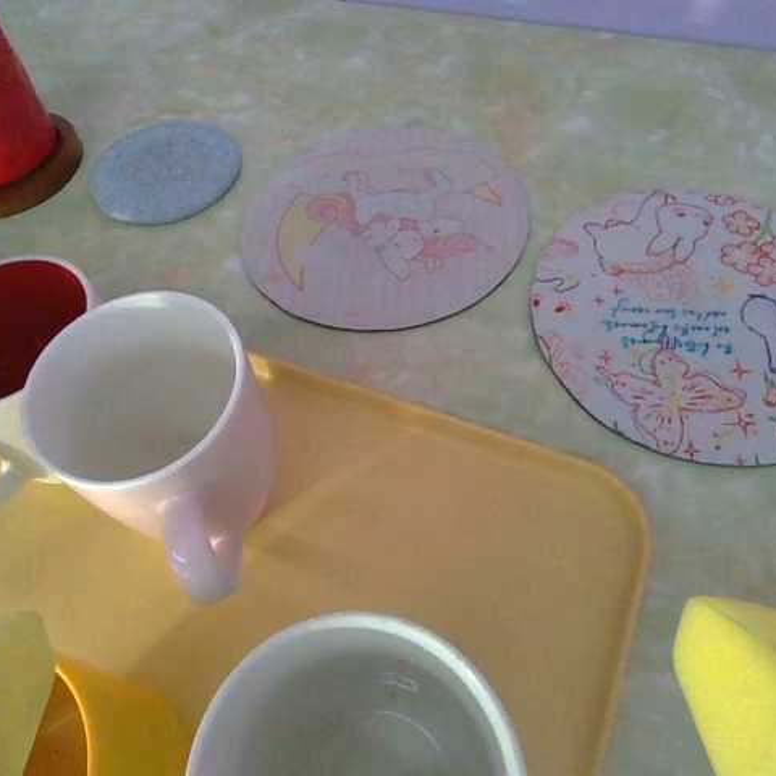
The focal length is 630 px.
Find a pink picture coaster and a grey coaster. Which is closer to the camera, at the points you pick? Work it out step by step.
Pink picture coaster: at (387, 225), depth: about 39.2 cm
Grey coaster: at (164, 170), depth: about 44.2 cm
Compare the depths: 39.2 < 44.2
Answer: pink picture coaster
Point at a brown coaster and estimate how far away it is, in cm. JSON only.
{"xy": [33, 186], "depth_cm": 44.2}
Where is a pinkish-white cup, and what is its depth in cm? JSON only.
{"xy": [152, 421], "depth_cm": 28.7}
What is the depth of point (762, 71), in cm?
43.3
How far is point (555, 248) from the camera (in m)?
0.367
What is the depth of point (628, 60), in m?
0.458
